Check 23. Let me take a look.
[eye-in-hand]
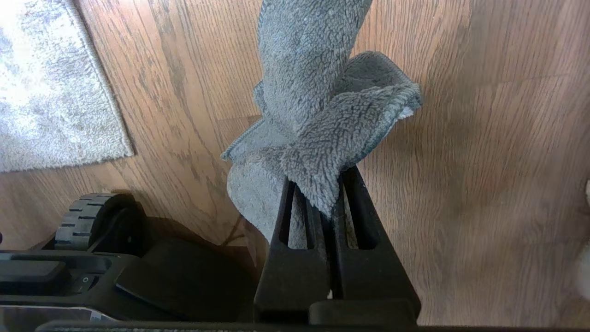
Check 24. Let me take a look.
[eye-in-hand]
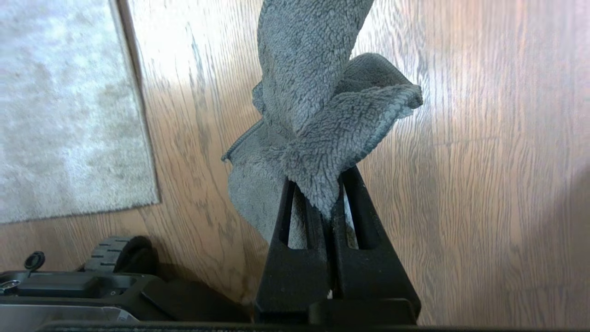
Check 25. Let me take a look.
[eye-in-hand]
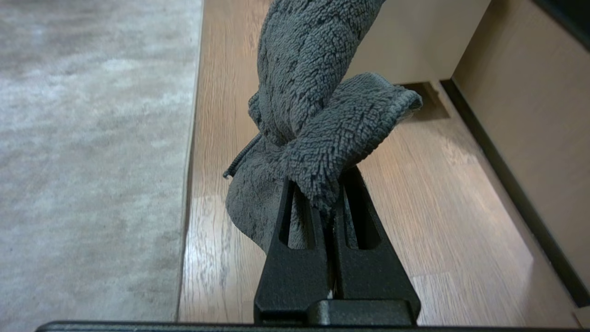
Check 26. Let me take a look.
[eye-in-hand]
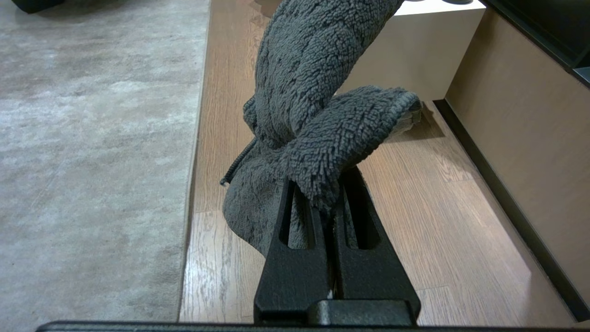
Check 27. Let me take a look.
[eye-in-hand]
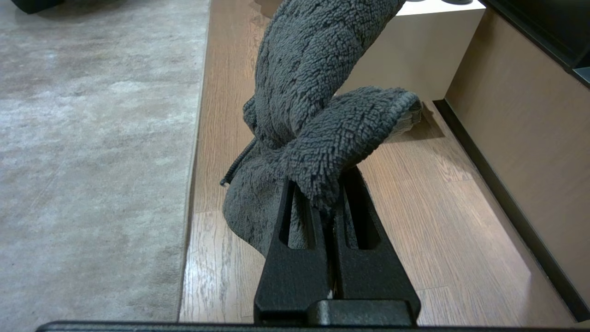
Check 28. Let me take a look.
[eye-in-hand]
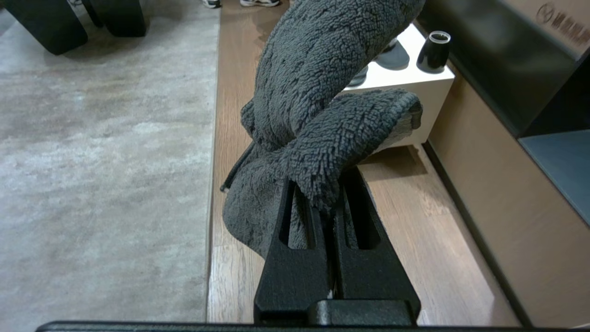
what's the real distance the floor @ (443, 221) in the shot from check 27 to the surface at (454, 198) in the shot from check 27 98 millimeters.
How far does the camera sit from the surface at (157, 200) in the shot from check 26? 869 millimeters.
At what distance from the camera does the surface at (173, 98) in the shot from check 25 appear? 1054 millimeters.
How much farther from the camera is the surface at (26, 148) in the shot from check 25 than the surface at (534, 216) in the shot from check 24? 358 millimeters.
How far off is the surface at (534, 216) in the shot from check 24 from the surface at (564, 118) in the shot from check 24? 192 millimeters.
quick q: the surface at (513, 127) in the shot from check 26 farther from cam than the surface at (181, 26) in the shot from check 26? No.
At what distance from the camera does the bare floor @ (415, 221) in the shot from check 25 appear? 790 millimeters.
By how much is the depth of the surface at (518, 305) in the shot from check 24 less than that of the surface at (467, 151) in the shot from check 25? 334 millimeters.
